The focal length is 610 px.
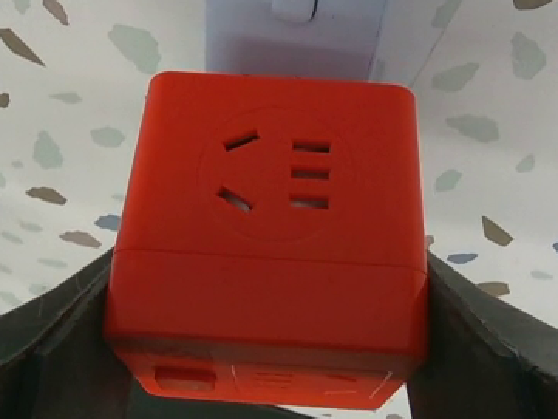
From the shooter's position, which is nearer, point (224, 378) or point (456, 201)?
point (224, 378)

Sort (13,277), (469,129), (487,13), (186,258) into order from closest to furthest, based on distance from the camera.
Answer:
1. (186,258)
2. (487,13)
3. (469,129)
4. (13,277)

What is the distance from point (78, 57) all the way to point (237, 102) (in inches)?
3.90

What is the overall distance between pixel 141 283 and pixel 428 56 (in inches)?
4.33

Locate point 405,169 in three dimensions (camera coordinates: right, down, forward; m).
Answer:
(0.026, -0.008, 0.123)

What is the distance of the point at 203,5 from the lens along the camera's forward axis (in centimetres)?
17.7

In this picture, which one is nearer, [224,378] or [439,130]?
[224,378]

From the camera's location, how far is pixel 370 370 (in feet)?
0.388

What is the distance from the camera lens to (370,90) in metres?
0.131

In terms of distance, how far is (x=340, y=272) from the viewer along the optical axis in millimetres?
114

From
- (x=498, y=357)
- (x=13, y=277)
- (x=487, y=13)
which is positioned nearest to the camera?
(x=498, y=357)

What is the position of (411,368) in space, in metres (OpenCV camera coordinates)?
(0.025, 0.030, 0.116)

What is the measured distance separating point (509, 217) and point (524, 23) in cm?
7.9

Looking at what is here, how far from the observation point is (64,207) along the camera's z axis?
0.272m

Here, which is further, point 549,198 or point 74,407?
point 549,198

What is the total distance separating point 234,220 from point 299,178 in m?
0.016

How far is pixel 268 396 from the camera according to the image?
0.139m

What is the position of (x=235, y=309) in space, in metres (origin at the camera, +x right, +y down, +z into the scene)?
(-0.008, 0.018, 0.111)

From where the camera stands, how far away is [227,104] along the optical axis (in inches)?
5.04

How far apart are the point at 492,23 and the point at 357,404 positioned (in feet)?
0.346

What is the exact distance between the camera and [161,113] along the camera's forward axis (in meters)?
0.127

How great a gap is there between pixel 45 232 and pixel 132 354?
0.193 metres

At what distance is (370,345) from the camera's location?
0.110 metres
